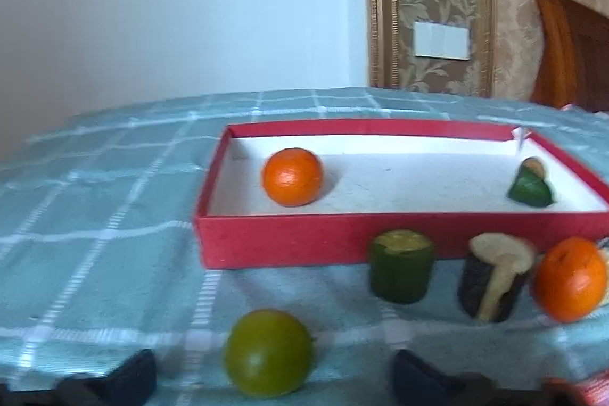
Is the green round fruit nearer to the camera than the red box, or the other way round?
The green round fruit
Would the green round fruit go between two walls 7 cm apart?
Yes
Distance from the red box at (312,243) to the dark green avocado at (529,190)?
About 19.6 cm
